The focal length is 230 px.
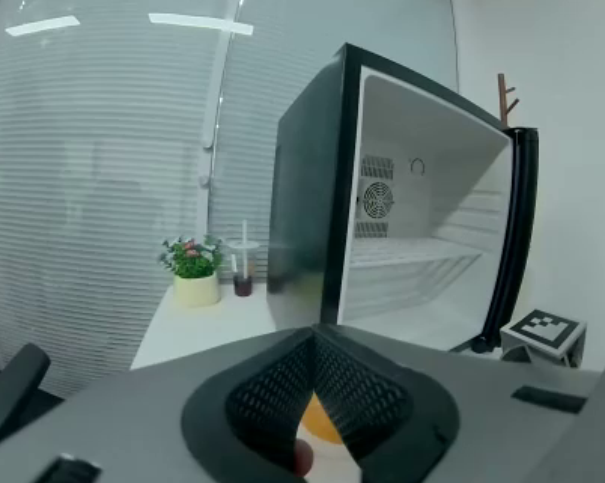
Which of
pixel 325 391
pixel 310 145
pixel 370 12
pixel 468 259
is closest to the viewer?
pixel 325 391

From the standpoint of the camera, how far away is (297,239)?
1.108ft

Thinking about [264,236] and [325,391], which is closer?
[325,391]

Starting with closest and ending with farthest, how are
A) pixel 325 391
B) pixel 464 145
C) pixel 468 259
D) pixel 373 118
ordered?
pixel 325 391 < pixel 373 118 < pixel 464 145 < pixel 468 259

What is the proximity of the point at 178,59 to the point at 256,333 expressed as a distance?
79.6 cm

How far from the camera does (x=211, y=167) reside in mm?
625

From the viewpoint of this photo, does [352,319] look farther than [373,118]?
Yes

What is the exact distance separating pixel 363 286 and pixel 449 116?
0.394 meters

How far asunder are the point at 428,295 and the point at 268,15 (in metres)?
1.002

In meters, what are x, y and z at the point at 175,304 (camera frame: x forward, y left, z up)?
(0.564, 0.336, -0.173)

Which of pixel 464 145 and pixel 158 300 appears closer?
pixel 464 145

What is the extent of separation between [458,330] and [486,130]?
0.405 m

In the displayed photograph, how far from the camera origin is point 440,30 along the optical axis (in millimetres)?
729

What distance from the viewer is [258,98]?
0.614 m

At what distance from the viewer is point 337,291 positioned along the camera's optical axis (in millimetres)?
251

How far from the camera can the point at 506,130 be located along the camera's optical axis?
30.7 centimetres

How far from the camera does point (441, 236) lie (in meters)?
0.503

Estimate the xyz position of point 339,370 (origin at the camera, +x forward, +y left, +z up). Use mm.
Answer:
(87, -14, -53)

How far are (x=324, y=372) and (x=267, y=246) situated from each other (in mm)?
640

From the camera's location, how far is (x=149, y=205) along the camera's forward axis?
1.984 ft

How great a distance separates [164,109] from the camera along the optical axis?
548mm

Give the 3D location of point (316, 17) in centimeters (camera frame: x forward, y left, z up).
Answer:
(58.2, -3.9, 79.6)

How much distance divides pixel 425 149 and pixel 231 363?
0.560m
